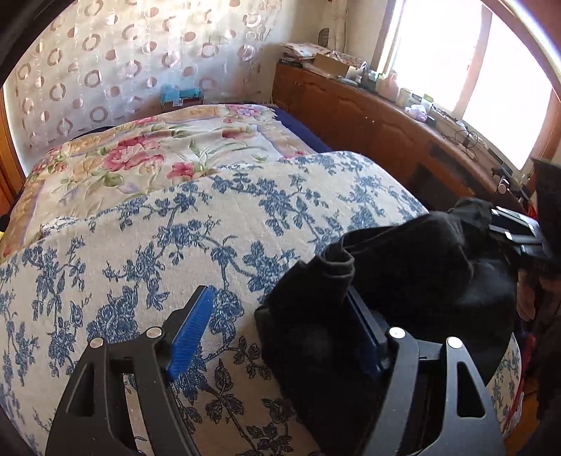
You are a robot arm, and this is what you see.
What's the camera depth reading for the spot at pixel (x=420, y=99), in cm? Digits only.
97.5

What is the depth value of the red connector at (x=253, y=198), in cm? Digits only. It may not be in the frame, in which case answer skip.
skip

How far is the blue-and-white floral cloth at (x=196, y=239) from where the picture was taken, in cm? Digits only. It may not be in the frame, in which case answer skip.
15.6

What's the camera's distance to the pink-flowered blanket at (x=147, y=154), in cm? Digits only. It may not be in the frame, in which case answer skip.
66.2

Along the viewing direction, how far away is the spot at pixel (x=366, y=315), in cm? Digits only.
8.2

